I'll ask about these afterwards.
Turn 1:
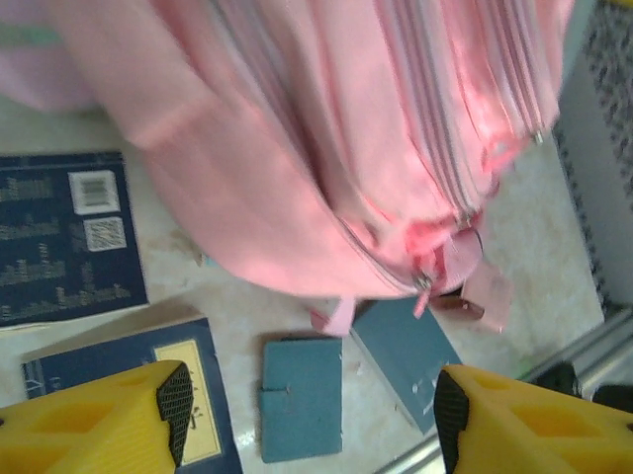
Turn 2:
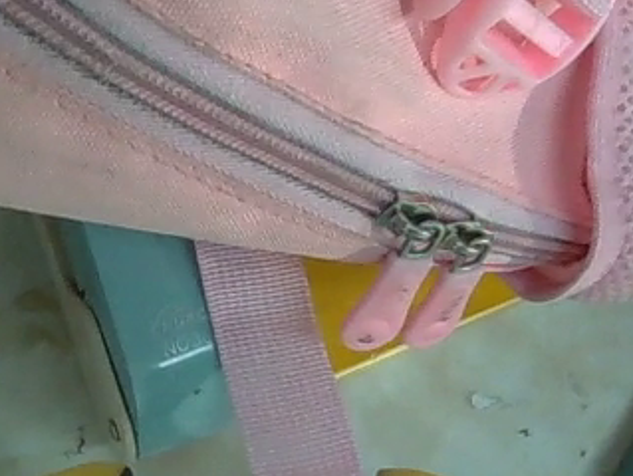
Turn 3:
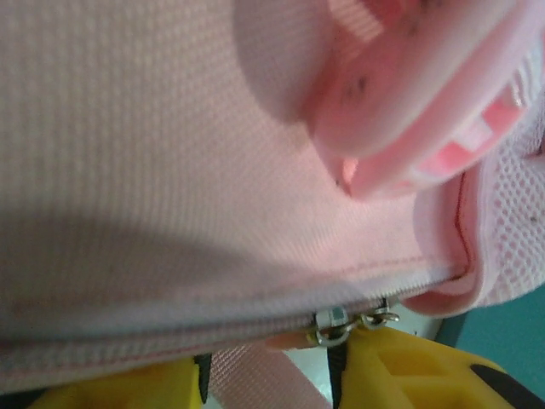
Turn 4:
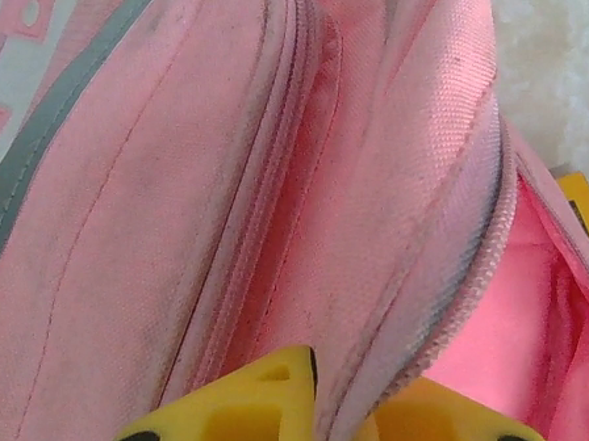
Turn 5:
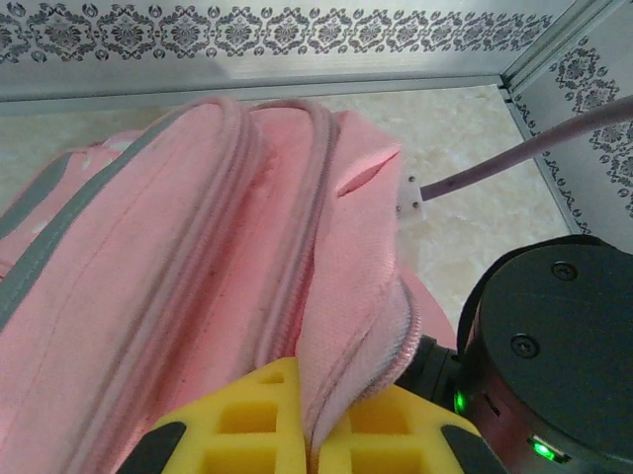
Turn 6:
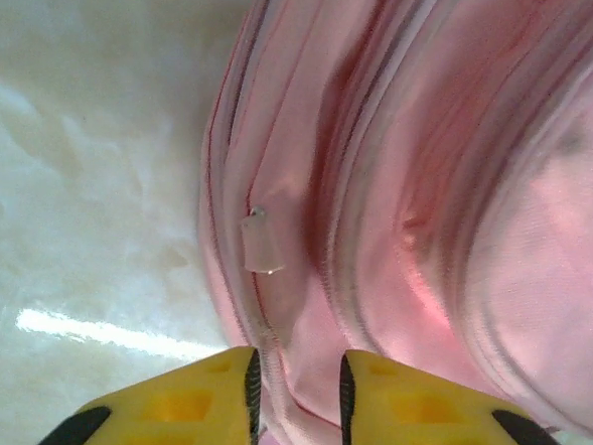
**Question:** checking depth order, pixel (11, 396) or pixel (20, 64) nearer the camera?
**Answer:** pixel (20, 64)

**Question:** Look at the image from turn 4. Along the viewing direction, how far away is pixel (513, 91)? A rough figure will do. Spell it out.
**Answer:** thirty-six centimetres

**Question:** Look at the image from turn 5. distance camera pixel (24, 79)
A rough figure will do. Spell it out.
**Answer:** forty-two centimetres

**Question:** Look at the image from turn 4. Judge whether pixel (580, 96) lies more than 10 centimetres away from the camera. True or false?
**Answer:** true

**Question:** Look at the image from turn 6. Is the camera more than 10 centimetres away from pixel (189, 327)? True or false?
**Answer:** true

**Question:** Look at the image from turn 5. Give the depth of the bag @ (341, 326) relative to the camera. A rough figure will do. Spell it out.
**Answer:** seven centimetres

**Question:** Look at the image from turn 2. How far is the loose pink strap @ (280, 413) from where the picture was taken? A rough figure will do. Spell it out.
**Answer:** eighteen centimetres

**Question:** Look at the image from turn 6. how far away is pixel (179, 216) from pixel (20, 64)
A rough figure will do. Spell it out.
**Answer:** seven centimetres

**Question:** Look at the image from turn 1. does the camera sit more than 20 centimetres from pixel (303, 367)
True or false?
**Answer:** true

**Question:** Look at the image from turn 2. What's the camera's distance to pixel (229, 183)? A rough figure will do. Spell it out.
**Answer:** fourteen centimetres

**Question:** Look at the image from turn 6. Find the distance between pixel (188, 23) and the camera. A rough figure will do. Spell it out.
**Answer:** fourteen centimetres

